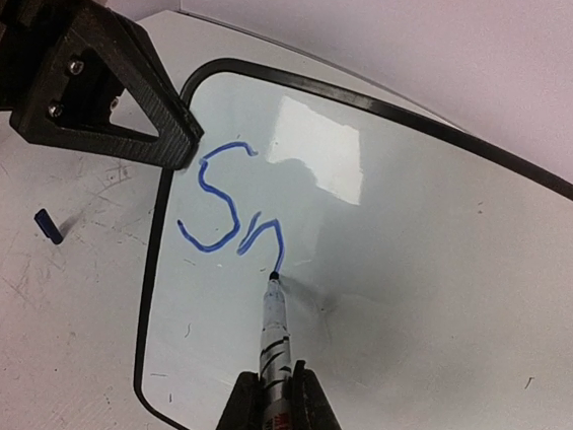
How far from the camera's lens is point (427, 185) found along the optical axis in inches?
4.70

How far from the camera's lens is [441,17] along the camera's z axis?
1.357 ft

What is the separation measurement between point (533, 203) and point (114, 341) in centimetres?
27.8

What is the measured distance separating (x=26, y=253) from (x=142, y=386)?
191mm

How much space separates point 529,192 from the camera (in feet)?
0.354

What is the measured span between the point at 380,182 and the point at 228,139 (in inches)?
2.40

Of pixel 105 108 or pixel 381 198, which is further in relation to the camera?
pixel 105 108

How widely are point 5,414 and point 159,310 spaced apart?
186mm

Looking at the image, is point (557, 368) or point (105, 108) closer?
point (557, 368)

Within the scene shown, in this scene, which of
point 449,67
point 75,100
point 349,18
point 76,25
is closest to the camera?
point 76,25

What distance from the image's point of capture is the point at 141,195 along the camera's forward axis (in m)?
0.325

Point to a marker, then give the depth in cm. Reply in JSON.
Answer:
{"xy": [278, 327], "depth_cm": 11.3}

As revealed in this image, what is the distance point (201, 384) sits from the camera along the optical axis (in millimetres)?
174

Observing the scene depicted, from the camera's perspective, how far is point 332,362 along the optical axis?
148 mm

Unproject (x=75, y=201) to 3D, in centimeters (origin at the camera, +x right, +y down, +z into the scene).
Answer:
(-21.4, -1.3, 31.0)

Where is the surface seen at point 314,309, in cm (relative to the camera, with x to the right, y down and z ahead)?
(1.2, 4.0, 14.4)

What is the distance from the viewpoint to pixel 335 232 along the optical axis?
0.440 feet

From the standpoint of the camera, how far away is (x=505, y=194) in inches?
4.35

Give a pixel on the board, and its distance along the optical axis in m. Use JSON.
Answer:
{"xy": [414, 272], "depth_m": 0.128}
